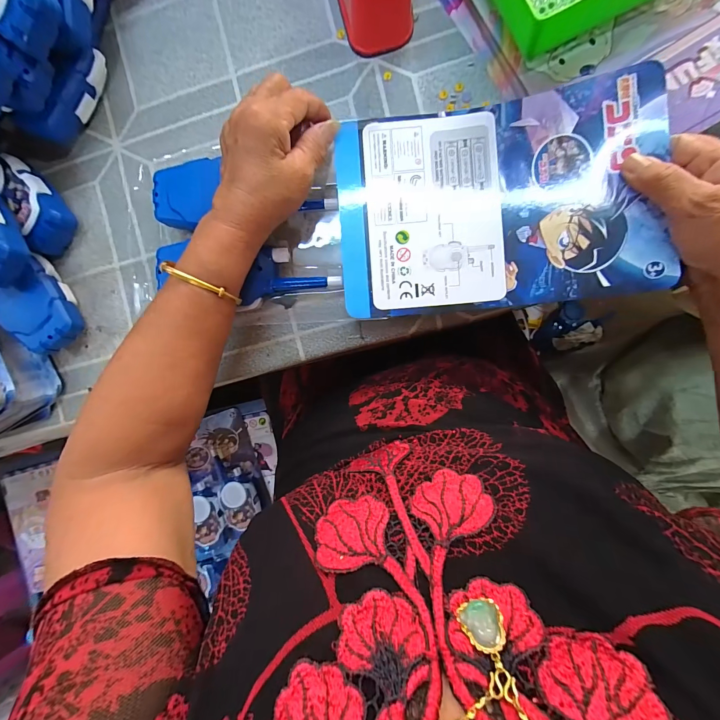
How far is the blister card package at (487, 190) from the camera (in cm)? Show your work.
Edge pixels: (338, 197), (670, 155)
Physical size ≈ 27.1 cm
Size in the image = √((670 − 338)² + (197 − 155)²) = 335 px
Focal length ≈ 340 px
Depth = focal length × physical size ÷ size in the image = 340 × 27.1 ÷ 335 = 27.5 cm
